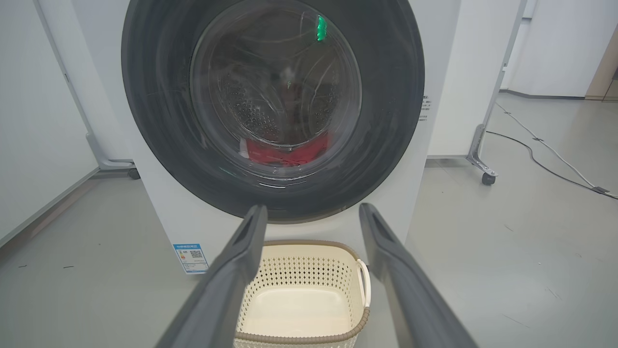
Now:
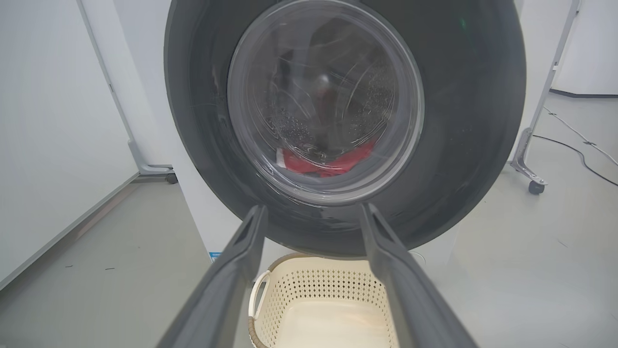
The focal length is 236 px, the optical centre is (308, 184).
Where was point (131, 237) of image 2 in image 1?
[91, 235]
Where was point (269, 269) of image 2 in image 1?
hidden
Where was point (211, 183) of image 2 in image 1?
[173, 173]
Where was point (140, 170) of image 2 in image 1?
[100, 165]
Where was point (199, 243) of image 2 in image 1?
[162, 236]
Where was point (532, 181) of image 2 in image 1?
[484, 173]
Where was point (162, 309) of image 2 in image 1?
[126, 306]
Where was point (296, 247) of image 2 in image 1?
hidden
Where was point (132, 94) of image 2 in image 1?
[90, 83]
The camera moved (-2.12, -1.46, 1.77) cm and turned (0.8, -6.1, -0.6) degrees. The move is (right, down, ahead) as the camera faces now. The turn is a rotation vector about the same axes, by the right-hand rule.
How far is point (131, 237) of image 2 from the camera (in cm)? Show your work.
Same point in image 1: (91, 235)
Lens distortion: too large to triangulate
Depth by eye ≈ 85.7 cm
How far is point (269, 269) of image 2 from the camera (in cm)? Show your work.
Same point in image 1: hidden, so can't triangulate
Depth by eye ≈ 49.4 cm
